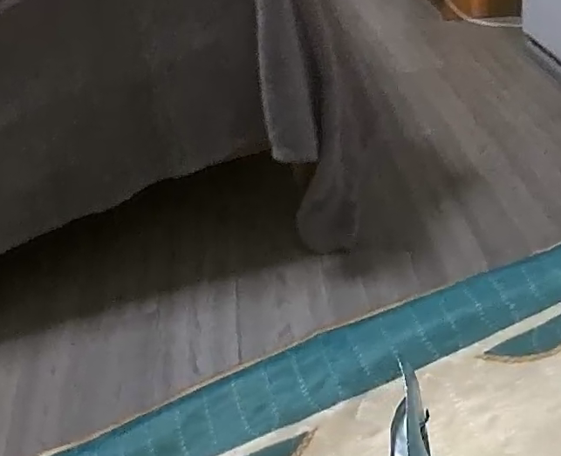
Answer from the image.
The thin blue foil packet at (413, 450) is at a depth of 10 centimeters.
The bed at (69, 75) is at a depth of 64 centimeters.
Point (421, 317) is at a depth of 31 centimeters.
Point (369, 274) is at a depth of 70 centimeters.
Point (369, 150) is at a depth of 94 centimeters.
Point (69, 54) is at a depth of 63 centimeters.
As far as I can tell, point (468, 48) is 127 centimeters from the camera.
A straight line from the thin blue foil packet at (413, 450) to the bed at (69, 75) would be 67 centimeters long.
